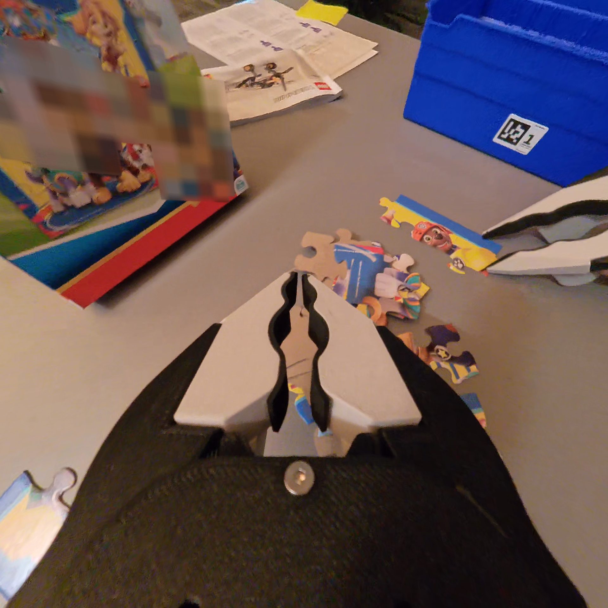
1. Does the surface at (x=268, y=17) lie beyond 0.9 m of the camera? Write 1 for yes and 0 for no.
0
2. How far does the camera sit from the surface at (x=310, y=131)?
0.324 m
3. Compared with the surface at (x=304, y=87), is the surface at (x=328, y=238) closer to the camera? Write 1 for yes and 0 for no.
1
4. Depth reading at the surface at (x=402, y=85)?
0.375 m
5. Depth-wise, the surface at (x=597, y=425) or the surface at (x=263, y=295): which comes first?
the surface at (x=263, y=295)
